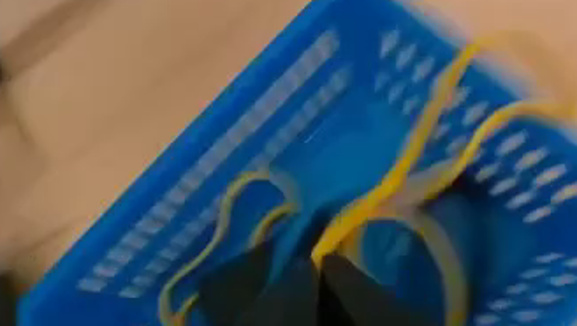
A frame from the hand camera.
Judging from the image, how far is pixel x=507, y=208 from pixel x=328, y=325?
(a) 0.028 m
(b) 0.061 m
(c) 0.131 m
(c)
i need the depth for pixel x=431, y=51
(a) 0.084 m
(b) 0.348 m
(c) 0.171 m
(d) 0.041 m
(c)
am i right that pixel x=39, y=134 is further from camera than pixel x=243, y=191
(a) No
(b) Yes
(b)
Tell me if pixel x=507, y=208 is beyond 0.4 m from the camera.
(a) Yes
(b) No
(b)
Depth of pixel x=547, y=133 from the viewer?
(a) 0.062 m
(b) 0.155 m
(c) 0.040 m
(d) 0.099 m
(b)
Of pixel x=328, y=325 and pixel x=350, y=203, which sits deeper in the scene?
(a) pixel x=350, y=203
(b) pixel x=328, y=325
(a)
